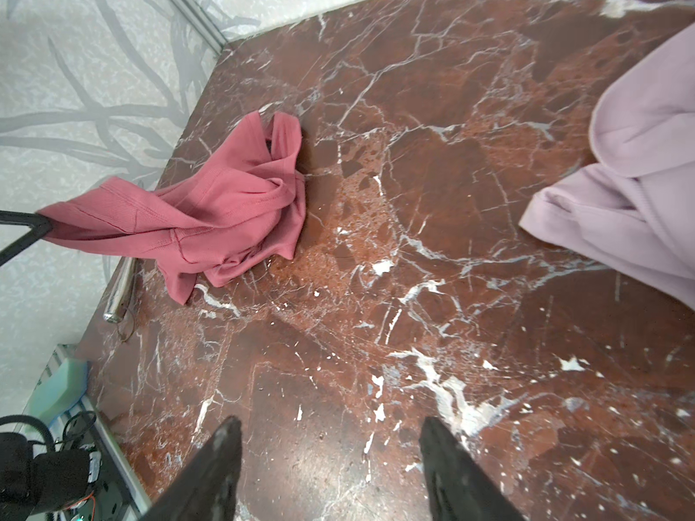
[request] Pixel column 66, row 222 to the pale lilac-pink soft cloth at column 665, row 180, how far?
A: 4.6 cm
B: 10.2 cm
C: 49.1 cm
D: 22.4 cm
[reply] C
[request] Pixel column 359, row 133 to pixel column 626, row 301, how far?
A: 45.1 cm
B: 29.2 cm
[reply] B
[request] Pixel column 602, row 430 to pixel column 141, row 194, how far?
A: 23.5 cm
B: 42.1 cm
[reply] B
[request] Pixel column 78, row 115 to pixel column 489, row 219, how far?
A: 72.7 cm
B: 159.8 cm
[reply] A
